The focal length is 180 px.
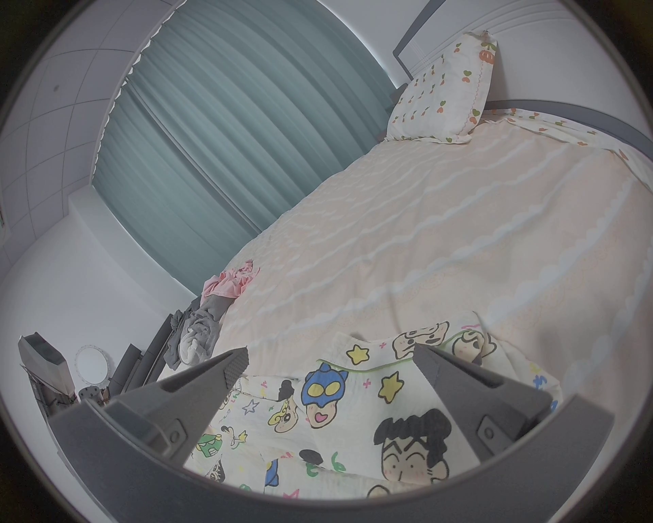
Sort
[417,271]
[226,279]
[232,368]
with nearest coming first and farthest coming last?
[232,368]
[417,271]
[226,279]

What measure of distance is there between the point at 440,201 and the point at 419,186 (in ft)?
0.299

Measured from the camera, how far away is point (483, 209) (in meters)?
0.172

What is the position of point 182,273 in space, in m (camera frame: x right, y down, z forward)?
(-1.993, 0.164, 2.017)

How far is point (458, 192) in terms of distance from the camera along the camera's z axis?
0.221m

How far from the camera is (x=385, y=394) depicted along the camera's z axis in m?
0.110

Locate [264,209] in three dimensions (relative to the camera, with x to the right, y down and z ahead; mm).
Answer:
(-566, -485, 1538)

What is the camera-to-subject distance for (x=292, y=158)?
128.6 cm

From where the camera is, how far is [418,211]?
0.257m

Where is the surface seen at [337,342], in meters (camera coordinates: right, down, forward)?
(0.012, 0.084, 0.175)

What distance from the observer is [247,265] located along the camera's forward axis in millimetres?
749

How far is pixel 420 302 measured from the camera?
0.529ft

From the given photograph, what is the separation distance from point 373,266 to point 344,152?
133.7cm

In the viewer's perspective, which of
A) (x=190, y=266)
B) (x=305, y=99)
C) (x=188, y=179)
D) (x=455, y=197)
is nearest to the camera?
(x=455, y=197)

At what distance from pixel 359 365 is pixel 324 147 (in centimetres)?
147.1

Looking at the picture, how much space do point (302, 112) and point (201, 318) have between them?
1454mm

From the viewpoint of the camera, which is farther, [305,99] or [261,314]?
[305,99]

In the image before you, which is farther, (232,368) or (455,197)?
(455,197)

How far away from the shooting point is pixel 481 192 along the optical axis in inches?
7.47

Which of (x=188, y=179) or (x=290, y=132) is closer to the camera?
(x=290, y=132)

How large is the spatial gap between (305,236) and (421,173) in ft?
1.174

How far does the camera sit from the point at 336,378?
0.462 ft

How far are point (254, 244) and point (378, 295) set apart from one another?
1154mm
